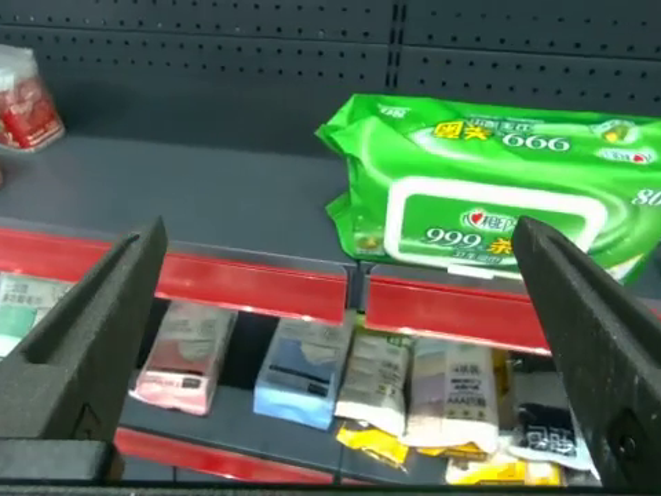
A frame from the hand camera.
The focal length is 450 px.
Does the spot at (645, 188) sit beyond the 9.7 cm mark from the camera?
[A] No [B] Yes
B
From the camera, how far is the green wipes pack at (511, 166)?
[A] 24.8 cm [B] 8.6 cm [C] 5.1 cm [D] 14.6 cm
A
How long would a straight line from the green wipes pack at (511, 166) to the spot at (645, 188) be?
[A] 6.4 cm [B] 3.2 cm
A
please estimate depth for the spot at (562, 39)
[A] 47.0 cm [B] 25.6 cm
A
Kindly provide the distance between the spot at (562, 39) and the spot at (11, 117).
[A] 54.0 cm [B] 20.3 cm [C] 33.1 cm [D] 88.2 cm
A
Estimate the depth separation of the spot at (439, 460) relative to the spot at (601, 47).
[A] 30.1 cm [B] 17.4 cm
B
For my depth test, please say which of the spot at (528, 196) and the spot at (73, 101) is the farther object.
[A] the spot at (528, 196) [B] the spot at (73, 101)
B
